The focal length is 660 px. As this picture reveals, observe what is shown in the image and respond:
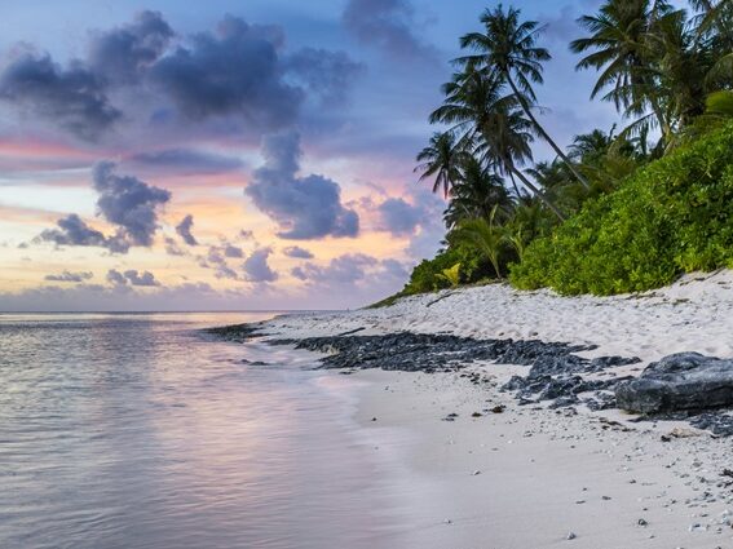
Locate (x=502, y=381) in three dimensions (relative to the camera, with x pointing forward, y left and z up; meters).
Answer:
(9.82, -1.97, -1.57)

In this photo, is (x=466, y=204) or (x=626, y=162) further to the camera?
(x=466, y=204)

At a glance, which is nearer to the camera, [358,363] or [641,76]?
[358,363]

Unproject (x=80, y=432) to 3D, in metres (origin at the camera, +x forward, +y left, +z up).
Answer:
(8.43, 3.78, -2.09)

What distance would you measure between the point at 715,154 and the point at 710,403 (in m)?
12.4

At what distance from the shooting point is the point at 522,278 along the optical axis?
26725 millimetres

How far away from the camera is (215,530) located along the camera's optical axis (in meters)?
4.30

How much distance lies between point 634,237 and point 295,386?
10791 millimetres

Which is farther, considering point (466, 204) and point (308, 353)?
point (466, 204)

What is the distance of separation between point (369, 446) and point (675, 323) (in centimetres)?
673

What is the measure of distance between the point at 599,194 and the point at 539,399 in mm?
21011

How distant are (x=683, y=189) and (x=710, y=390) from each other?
12.5 meters

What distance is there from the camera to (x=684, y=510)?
3.81 m

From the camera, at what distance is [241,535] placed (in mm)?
4171

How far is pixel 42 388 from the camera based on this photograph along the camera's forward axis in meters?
13.6

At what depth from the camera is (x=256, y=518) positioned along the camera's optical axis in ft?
14.8

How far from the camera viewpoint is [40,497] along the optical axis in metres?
5.20

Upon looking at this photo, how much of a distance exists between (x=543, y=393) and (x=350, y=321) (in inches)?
917

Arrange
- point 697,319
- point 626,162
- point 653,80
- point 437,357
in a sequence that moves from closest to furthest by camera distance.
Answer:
point 697,319 → point 437,357 → point 626,162 → point 653,80

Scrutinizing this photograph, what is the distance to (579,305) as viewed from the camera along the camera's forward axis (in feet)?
58.1

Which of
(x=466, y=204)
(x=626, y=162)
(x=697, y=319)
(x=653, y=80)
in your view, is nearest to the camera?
(x=697, y=319)

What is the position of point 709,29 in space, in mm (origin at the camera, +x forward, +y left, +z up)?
(22390, -11110, 8005)

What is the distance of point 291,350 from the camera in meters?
22.1
